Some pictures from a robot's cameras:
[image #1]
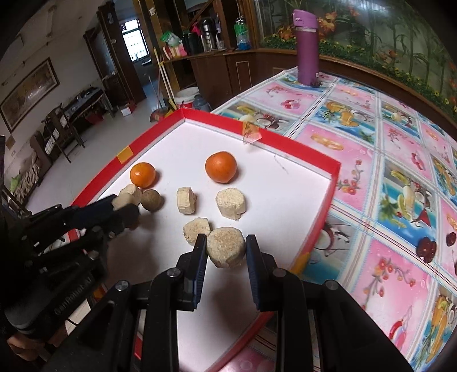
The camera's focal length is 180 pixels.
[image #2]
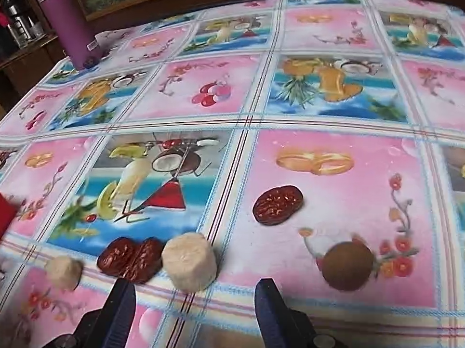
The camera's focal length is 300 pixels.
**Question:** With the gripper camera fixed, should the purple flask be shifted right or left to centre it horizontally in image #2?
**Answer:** right

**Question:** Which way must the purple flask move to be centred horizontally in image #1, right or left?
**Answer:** left

